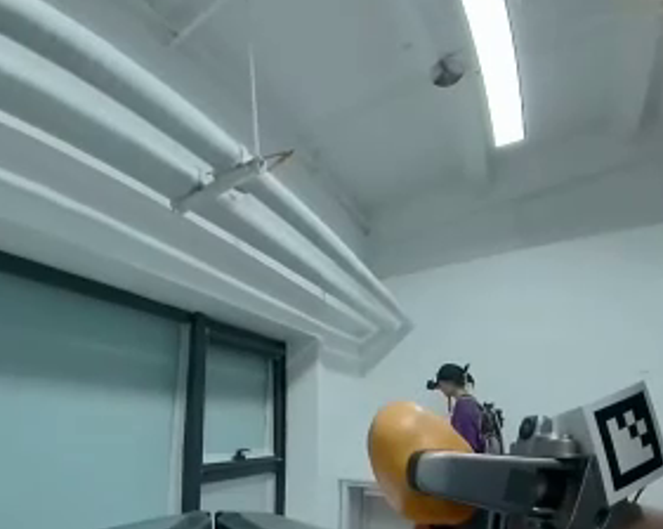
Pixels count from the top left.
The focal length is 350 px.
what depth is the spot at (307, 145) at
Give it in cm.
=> 315.1 cm
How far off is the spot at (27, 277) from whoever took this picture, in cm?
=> 111.6 cm
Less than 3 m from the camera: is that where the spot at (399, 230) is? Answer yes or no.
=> No
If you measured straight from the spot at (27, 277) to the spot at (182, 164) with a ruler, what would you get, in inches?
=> 32.2 in
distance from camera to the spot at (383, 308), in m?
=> 2.946 m
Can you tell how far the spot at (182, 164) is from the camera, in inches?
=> 47.7 in
